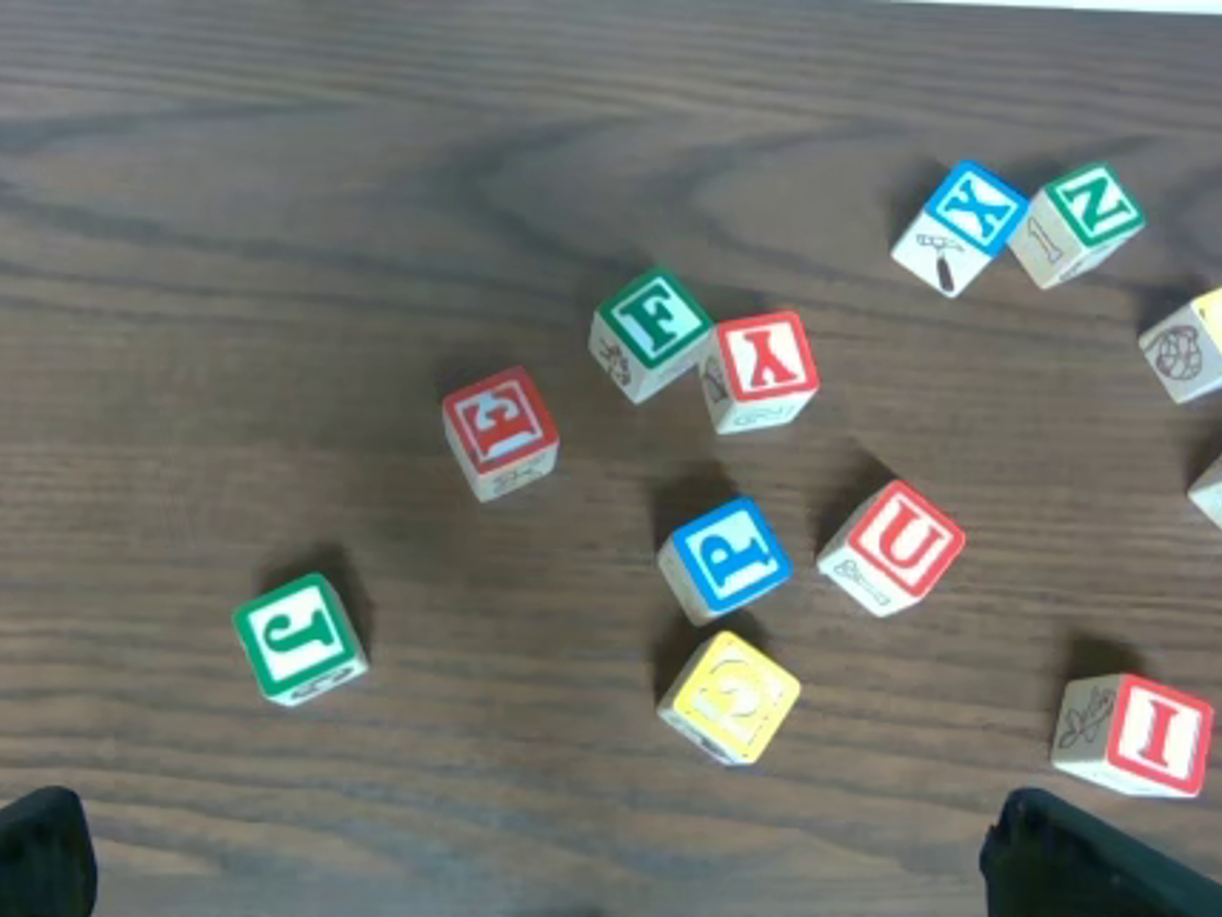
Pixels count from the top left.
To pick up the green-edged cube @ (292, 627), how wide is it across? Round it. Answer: About 3 cm, judging by the image.
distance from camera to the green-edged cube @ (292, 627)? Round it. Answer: It's about 28 cm away.
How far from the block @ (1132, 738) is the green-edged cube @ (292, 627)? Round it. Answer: Straight line: 26 cm.
